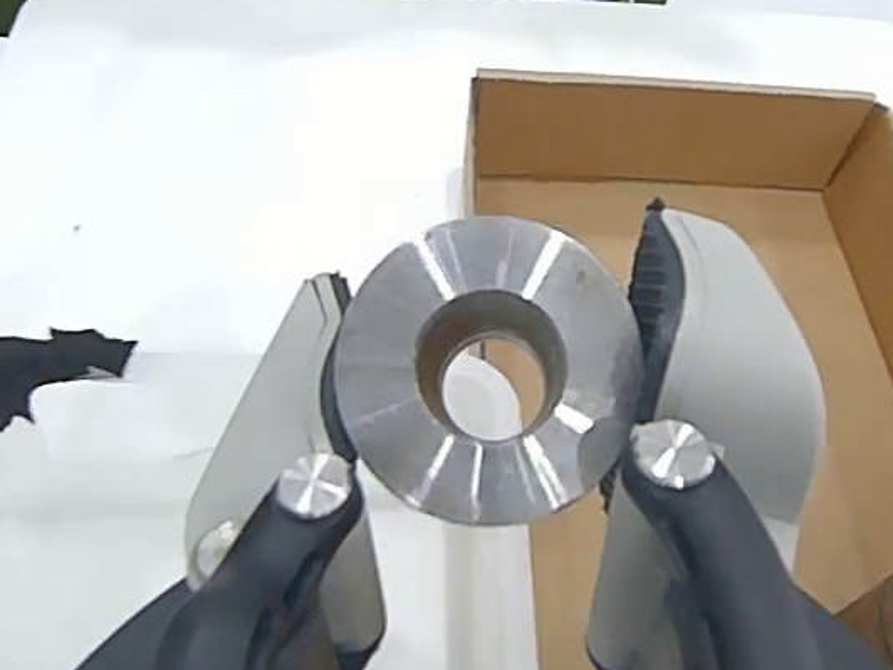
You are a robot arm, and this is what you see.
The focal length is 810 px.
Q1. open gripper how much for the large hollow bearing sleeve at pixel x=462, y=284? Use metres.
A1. The width of the large hollow bearing sleeve at pixel x=462, y=284 is 0.041 m.

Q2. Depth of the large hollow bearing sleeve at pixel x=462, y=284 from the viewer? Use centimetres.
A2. Seen from the camera, the large hollow bearing sleeve at pixel x=462, y=284 lies at a depth of 11.1 cm.

